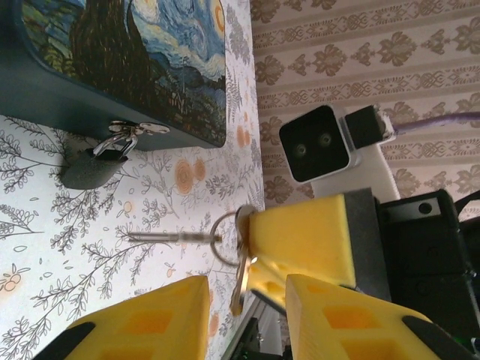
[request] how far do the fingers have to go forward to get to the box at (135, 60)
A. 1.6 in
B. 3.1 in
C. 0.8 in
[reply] B
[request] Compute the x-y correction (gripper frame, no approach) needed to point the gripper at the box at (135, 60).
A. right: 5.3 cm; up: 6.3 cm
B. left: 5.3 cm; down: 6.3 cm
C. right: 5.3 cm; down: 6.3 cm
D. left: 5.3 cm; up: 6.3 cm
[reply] D
